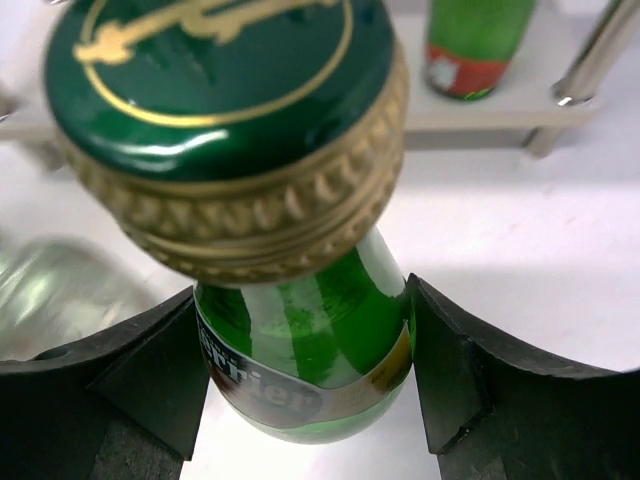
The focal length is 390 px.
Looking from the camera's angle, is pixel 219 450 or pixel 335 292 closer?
pixel 335 292

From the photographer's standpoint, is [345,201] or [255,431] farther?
[255,431]

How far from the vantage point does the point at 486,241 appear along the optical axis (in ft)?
1.048

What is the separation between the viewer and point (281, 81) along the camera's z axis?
61 mm

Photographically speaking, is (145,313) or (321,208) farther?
(145,313)

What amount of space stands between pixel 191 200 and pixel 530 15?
278 mm

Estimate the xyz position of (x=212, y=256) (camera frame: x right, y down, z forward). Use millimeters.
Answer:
(-20, 3, 66)

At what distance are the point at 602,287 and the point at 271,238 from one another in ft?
1.054

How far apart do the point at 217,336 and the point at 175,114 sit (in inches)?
2.55

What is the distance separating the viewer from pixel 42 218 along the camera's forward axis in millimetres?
346

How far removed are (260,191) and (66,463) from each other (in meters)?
0.057

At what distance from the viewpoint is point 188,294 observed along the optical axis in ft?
0.403

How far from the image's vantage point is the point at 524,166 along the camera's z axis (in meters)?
0.351

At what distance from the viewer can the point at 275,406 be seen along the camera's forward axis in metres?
0.115

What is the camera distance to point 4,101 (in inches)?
12.24

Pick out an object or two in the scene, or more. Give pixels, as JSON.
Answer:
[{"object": "small green glass bottle", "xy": [320, 341]}]

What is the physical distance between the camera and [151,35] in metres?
0.064

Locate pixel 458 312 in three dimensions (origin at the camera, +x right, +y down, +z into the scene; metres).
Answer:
(0.035, 0.020, 0.106)
